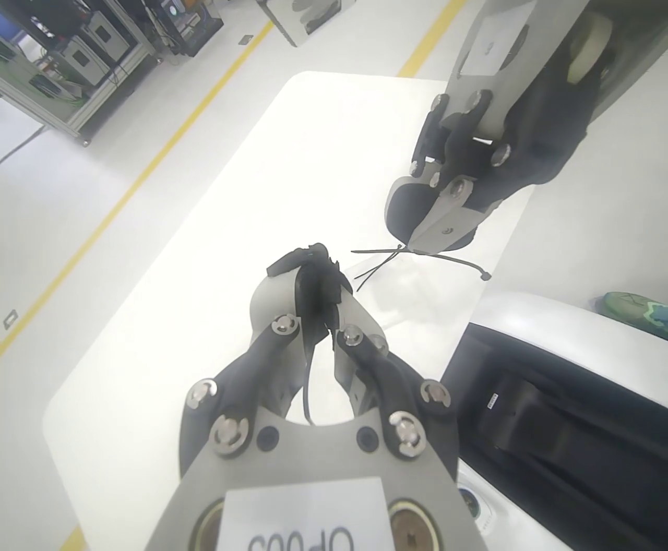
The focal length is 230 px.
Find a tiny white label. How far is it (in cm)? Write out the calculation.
Position in the image: (319, 515)
Edges: (223, 514), (387, 514)
Apparent size = 387 - 223 = 164 px
Physical size: about 3.4 cm
Distance = focal length * physical size / apparent size = 230 * 3.4 / 164 = 4.8 cm
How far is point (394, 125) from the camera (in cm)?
45.4
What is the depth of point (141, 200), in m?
1.766
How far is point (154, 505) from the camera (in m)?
0.348
